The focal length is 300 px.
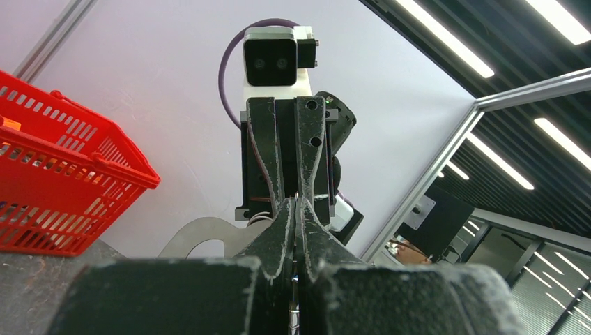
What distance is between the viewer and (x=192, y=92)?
2.682ft

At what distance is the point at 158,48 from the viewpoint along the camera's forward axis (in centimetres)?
80.5

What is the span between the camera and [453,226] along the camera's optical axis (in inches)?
37.62

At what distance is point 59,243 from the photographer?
59.2 centimetres

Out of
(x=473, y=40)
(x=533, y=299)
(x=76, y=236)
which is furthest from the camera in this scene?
(x=533, y=299)

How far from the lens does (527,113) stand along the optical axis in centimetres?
277.8

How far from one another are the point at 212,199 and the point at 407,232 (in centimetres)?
65.2

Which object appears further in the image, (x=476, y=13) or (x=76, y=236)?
(x=476, y=13)

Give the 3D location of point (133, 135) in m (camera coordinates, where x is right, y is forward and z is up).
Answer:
(-0.451, 0.809, 0.089)

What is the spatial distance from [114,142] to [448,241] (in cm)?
101.4

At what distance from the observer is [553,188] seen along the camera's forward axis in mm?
3496

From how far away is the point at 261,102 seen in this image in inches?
8.96

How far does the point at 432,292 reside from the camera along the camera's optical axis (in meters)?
0.031

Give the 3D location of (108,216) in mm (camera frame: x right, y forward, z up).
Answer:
(-402, 626, -100)

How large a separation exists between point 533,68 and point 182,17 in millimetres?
2628

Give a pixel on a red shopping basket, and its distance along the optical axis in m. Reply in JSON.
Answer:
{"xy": [63, 188], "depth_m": 0.530}

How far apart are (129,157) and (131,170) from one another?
0.155m

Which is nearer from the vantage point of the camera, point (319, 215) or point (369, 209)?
point (319, 215)
